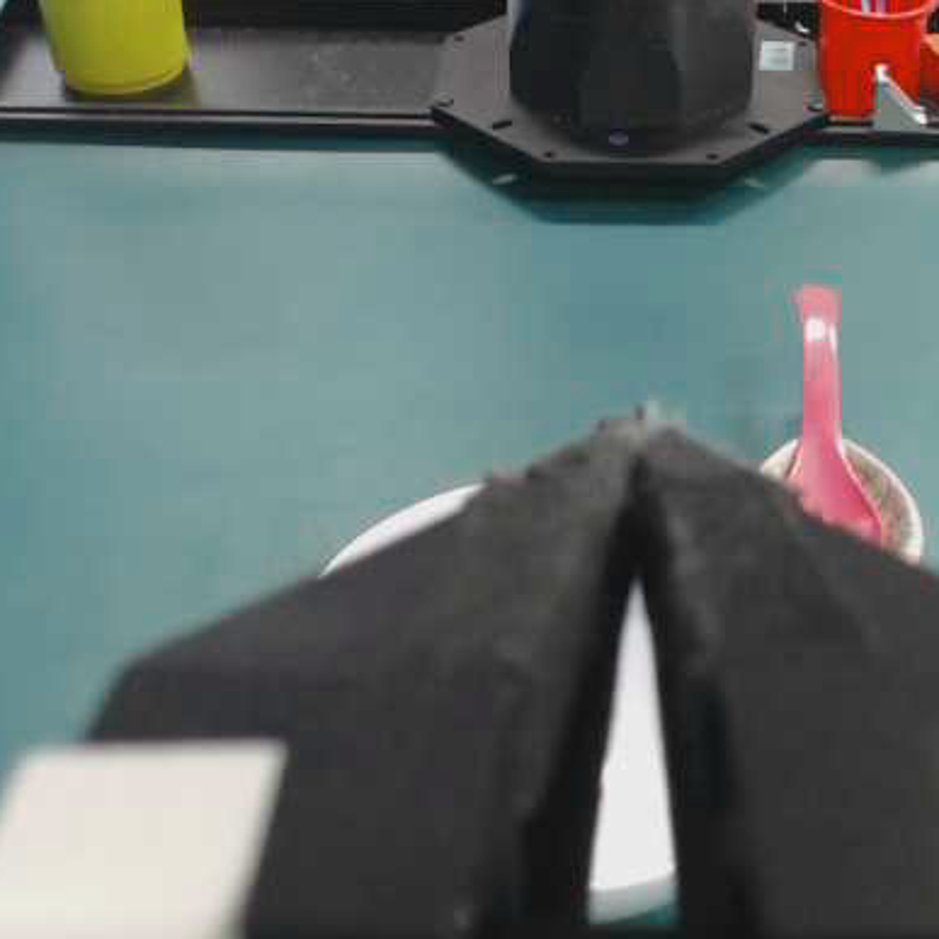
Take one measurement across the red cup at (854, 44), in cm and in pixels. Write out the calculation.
Real size ≈ 5.6 cm
Edge pixels: (818, 44), (920, 44)
Apparent size = 920 − 818 = 102 px
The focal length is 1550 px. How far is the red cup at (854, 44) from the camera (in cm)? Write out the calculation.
Distance from the camera = focal length × real size / apparent size = 1550 × 5.6 / 102 = 85.1 cm
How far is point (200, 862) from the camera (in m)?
0.059
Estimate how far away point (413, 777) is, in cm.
6.3
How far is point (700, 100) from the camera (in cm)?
78.7
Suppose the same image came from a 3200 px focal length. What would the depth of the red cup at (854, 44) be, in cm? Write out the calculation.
Distance from the camera = focal length × real size / apparent size = 3200 × 5.6 / 102 = 175.7 cm
